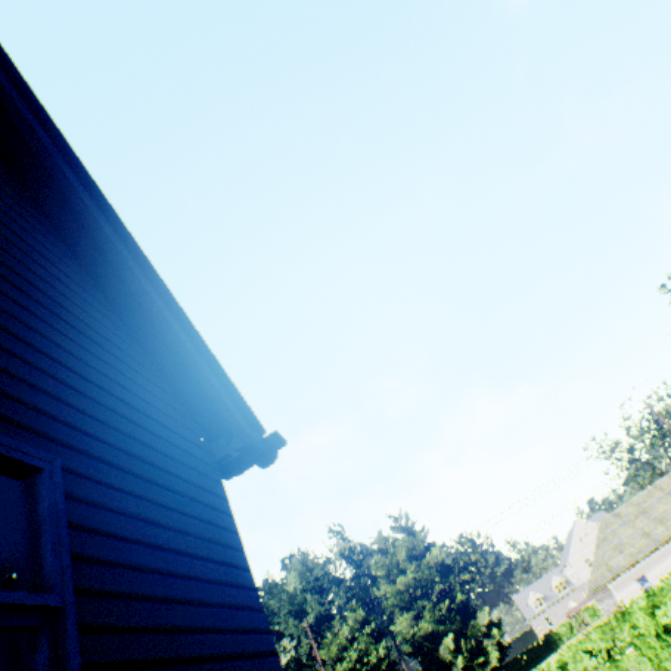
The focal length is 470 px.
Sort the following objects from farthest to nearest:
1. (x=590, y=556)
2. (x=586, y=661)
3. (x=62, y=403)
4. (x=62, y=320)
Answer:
1. (x=590, y=556)
2. (x=586, y=661)
3. (x=62, y=320)
4. (x=62, y=403)

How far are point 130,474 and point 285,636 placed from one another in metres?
70.1

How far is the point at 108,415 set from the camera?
3459 millimetres

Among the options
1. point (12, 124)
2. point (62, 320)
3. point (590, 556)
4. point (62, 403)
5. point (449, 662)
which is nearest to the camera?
point (62, 403)

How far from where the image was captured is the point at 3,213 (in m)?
3.72

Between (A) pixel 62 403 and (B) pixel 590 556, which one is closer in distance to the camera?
(A) pixel 62 403

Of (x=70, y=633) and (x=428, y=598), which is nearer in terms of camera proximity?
(x=70, y=633)

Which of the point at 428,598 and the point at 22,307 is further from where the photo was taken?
the point at 428,598

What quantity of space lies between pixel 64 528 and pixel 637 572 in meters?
48.9

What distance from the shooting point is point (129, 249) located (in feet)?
14.7

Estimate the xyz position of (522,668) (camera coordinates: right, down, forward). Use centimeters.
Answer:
(2572, 4523, 6284)

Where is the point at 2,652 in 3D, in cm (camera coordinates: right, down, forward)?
(-266, 256, 416)

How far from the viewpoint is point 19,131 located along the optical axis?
13.7 ft

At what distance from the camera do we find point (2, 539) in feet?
16.1

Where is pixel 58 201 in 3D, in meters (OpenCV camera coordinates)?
(-2.37, -1.17, 4.33)

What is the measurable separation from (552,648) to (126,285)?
3146 inches

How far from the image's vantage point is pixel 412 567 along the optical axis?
65928 millimetres

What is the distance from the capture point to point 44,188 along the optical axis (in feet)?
14.1

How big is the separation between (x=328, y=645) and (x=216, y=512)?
49584mm

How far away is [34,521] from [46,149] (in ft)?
9.87

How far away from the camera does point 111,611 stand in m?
2.46

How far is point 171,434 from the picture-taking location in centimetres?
422

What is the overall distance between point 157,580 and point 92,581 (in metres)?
0.54
